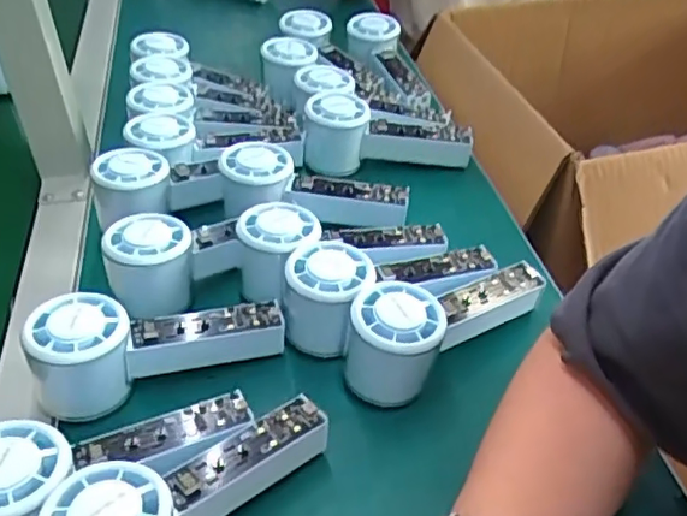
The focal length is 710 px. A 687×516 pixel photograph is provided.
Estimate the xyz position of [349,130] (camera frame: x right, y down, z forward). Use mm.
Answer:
(5, -114, 628)

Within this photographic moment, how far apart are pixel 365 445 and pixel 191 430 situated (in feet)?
0.341

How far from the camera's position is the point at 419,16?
4.251 ft

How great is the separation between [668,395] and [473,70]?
719 millimetres

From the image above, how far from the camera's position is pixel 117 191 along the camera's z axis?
0.541 metres

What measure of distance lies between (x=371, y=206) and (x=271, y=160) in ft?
0.288

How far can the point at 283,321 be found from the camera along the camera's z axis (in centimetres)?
46.6

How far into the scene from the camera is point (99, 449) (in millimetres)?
377

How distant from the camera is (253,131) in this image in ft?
2.139

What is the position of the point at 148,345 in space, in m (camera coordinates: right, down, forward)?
(-0.119, 0.054, 0.439)

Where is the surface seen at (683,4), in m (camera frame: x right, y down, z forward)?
(0.467, -0.349, 0.942)

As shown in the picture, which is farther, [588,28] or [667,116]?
[667,116]

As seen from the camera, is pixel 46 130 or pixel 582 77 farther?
pixel 582 77

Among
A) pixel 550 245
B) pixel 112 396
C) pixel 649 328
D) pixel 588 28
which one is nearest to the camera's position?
pixel 649 328

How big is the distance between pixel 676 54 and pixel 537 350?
783mm

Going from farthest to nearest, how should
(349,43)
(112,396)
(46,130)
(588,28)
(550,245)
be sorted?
1. (588,28)
2. (349,43)
3. (550,245)
4. (46,130)
5. (112,396)

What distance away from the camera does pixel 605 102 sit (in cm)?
101.2

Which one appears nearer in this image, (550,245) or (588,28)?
(550,245)

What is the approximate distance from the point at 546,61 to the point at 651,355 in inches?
29.12

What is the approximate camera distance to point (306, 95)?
0.675 metres

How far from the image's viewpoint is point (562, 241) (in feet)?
2.187

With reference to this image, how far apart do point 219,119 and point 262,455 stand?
37.6 cm

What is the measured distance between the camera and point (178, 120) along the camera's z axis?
2.011ft
